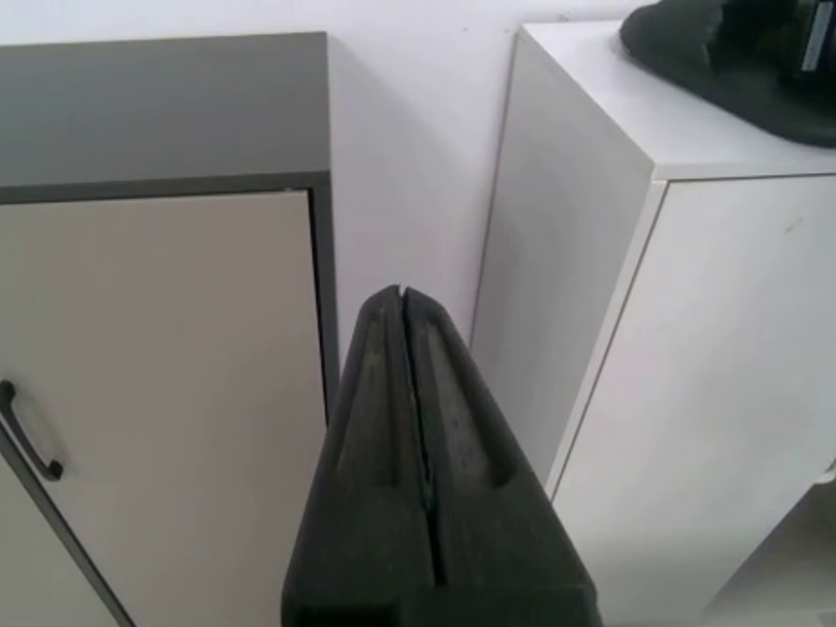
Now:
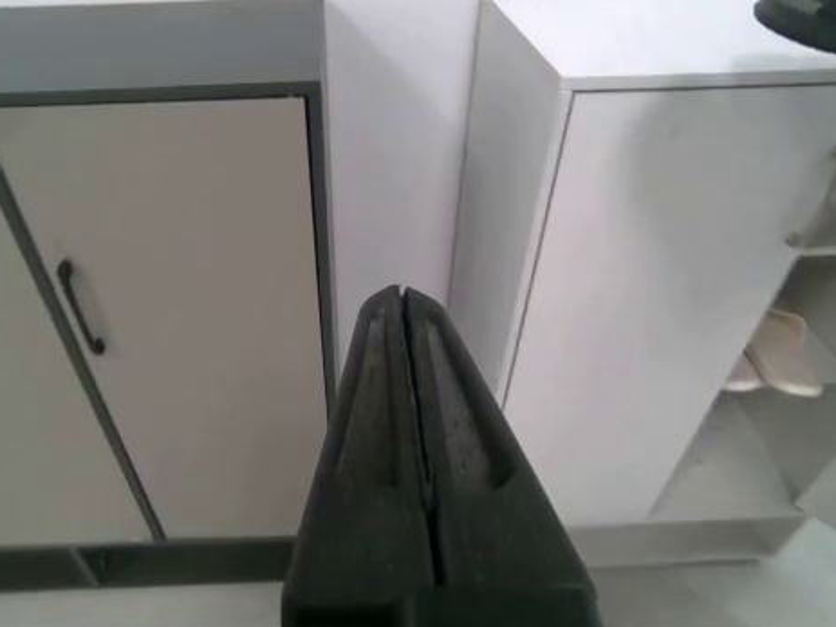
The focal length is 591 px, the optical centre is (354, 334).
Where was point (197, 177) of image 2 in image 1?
[167, 285]
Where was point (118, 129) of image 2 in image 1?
[58, 230]
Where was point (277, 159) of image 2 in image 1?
[270, 263]
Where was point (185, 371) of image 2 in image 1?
[161, 493]
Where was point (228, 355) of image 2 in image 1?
[214, 477]
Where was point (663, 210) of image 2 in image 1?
[764, 316]
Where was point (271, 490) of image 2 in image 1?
[269, 602]
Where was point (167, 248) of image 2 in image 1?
[132, 365]
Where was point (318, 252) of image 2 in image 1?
[324, 366]
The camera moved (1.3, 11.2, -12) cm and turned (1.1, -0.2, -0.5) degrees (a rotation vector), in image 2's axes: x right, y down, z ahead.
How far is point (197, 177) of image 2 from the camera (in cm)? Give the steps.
In image 1: (167, 285)
Lens distortion: small
With the camera's turn undone = (167, 285) rotated by (-1.1, 0.2, 0.5) degrees = (170, 295)
Disparity in y = 295 - 177 = 118 px
Pixels from centre = 295 - 334 = -39 px
Depth = (focal length · move down - pixels from centre · move ahead) / disparity = (591 · 11.2 - (-39) · (-12)) / 118 = (6619.2 - 468) / 118 = 6151.2 / 118 = 52.1 cm
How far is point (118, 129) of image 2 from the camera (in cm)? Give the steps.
In image 1: (58, 230)
Lens distortion: small
With the camera's turn undone = (58, 230) rotated by (-1.1, 0.2, 0.5) degrees = (62, 239)
Disparity in y = 239 - 129 = 110 px
Pixels from centre = 239 - 334 = -95 px
Depth = (focal length · move down - pixels from centre · move ahead) / disparity = (591 · 11.2 - (-95) · (-12)) / 110 = (6619.2 - 1140) / 110 = 5479.2 / 110 = 49.8 cm
